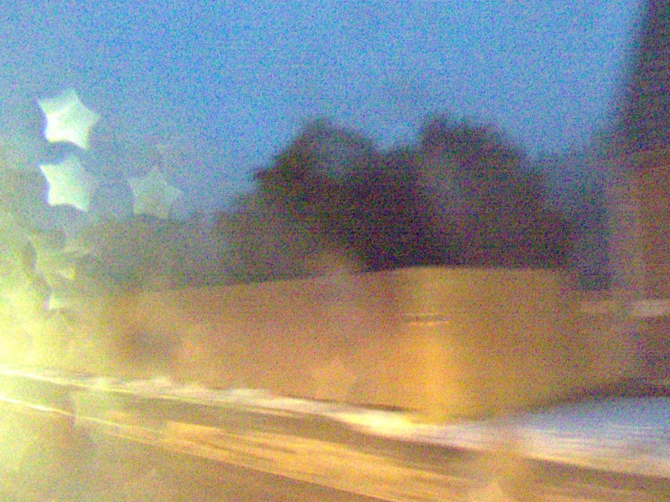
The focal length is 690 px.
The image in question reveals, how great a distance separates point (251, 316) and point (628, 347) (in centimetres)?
652

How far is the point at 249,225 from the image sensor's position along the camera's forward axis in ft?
56.5

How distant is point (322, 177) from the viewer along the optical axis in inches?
648

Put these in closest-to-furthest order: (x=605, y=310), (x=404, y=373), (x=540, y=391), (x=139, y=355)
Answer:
(x=404, y=373)
(x=540, y=391)
(x=605, y=310)
(x=139, y=355)

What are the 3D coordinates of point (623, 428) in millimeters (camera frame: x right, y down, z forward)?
(3344, 1994, 7650)

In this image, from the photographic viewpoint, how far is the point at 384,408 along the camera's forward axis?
8.89 m

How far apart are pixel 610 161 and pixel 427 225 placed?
7915 mm

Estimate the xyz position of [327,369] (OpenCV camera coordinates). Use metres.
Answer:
(-0.09, 1.62, 9.65)

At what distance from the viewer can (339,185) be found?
54.2 ft

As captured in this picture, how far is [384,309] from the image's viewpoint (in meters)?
8.80

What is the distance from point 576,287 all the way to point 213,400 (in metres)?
6.05

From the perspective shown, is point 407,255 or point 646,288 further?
point 407,255

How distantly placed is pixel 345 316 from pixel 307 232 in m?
6.30

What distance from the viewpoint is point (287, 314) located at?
409 inches

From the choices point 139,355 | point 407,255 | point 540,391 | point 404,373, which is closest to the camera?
point 404,373

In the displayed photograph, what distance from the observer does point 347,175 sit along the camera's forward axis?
1667 centimetres

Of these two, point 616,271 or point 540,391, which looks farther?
point 616,271

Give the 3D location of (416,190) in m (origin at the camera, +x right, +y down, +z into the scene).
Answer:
(2.39, -1.68, 20.02)

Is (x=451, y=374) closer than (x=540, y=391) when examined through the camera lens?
Yes

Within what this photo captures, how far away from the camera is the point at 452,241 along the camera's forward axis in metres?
19.4

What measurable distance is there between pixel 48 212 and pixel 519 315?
55.2 meters

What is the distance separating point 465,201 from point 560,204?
14.3ft

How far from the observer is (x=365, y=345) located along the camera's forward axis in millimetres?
9014
